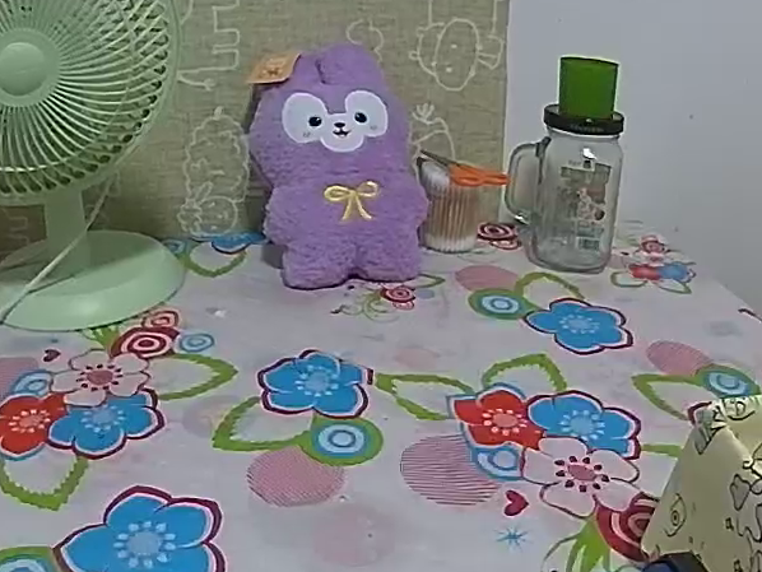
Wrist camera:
> Should I advise someone starting from the green desk fan near (19, 84) to search to the left in the image for the purple plush toy near (337, 166)?
No.
> When the green desk fan near (19, 84) is pulled away from the purple plush toy near (337, 166), which side of the green desk fan near (19, 84) goes last, right or left?
Right.
